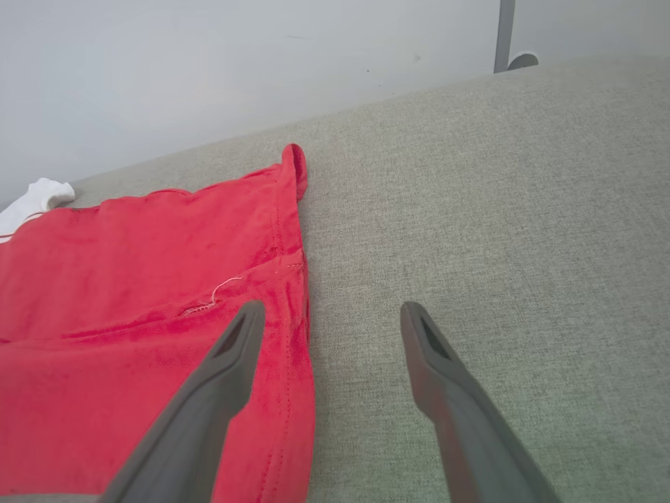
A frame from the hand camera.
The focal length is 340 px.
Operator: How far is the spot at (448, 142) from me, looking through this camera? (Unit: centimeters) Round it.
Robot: Around 27 cm.
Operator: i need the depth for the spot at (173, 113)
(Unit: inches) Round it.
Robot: Around 20 in.
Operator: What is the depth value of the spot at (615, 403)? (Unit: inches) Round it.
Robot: Around 6 in.
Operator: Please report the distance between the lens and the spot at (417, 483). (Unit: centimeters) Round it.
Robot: Around 14 cm.
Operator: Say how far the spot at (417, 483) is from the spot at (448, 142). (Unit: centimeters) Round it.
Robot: Around 23 cm.
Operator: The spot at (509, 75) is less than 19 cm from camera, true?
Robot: No.
